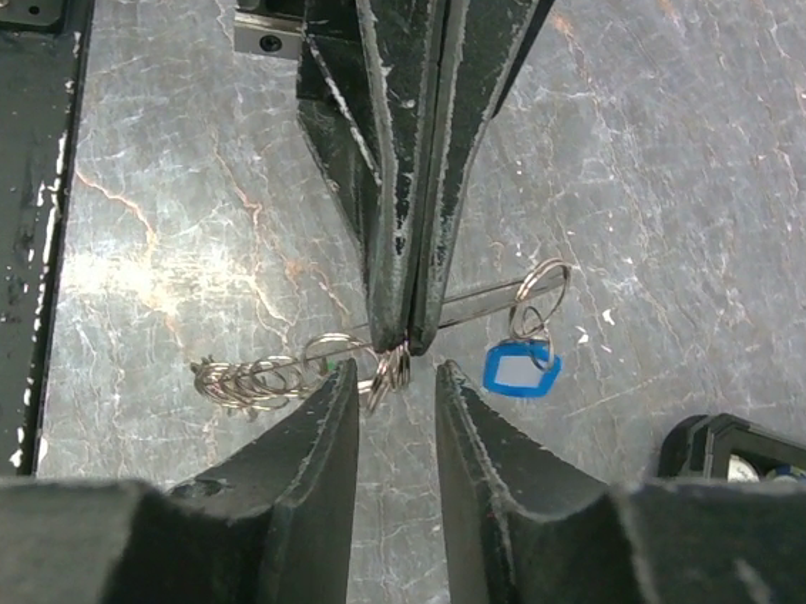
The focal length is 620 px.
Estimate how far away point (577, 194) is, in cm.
44.1
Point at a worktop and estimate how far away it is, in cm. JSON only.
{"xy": [729, 173], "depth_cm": 47.3}
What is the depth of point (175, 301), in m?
0.369
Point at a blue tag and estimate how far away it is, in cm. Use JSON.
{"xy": [521, 369], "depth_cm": 40.0}
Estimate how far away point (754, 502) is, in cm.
3.4
